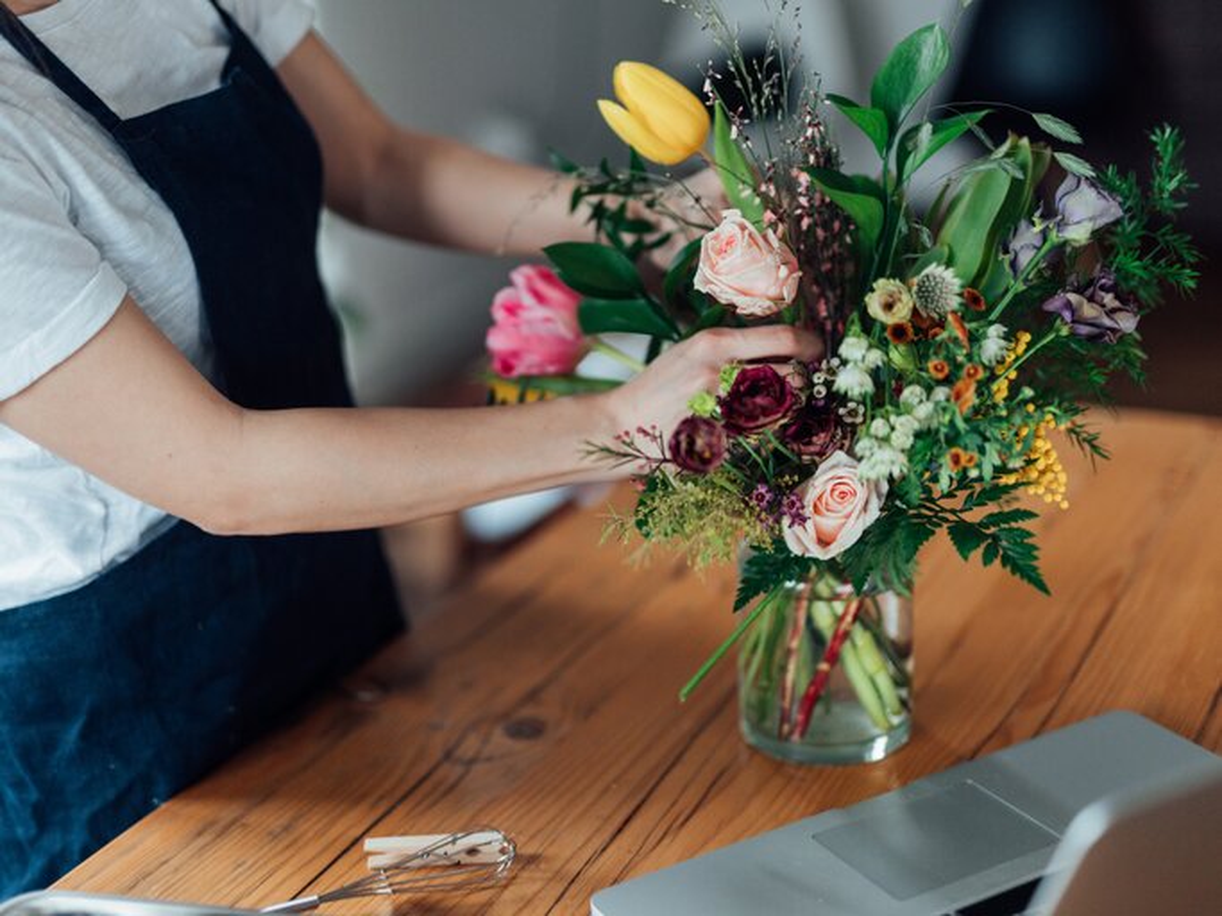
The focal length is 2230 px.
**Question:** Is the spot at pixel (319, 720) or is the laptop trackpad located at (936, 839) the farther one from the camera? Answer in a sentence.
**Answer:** Of the spot at pixel (319, 720) and the laptop trackpad located at (936, 839), the one farther from the camera is the spot at pixel (319, 720).

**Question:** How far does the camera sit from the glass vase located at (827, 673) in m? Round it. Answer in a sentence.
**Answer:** Judging by eye, the glass vase located at (827, 673) is 1.3m from the camera.

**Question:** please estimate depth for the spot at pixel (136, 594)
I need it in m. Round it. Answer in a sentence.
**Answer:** The z-distance from the camera to the spot at pixel (136, 594) is 1.3m.

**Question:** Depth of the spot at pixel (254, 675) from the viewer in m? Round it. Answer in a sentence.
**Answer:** From the viewpoint of this photo, the spot at pixel (254, 675) is 1.4m away.

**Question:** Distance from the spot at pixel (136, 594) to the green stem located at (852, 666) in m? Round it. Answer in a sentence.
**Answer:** The vector from the green stem located at (852, 666) to the spot at pixel (136, 594) has a length of 0.4m.

